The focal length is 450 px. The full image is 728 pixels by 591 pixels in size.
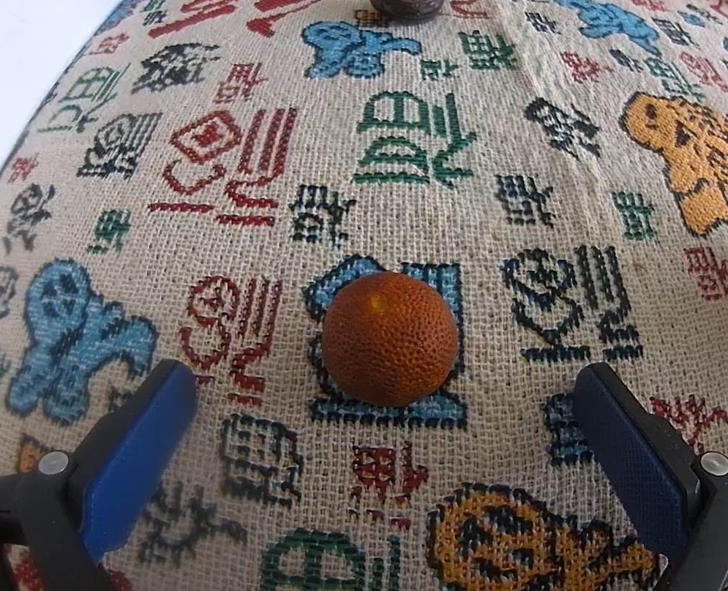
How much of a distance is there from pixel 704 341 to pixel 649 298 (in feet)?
0.081

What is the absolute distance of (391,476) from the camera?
0.103 m

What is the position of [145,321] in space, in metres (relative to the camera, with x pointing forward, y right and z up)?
(0.125, -0.066, -0.009)

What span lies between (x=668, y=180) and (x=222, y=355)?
6.77 inches

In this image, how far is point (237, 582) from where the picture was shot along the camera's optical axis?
0.296 ft

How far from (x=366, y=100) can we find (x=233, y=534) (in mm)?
160

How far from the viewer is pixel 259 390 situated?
11.5 centimetres

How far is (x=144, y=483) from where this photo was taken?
0.268ft

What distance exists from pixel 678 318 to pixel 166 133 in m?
0.203

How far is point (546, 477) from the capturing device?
0.329ft

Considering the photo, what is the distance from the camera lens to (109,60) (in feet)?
0.667

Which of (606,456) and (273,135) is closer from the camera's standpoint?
(606,456)

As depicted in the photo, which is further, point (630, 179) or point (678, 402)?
point (630, 179)

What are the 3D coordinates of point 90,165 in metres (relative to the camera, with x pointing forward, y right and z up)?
(0.159, -0.116, 0.051)

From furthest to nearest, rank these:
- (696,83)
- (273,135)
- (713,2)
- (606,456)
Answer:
(713,2), (696,83), (273,135), (606,456)

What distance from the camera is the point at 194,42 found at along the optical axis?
0.204 m

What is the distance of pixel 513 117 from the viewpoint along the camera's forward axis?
0.539 ft

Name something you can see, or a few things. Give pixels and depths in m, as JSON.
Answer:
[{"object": "small orange tangerine", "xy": [390, 338], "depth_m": 0.095}]
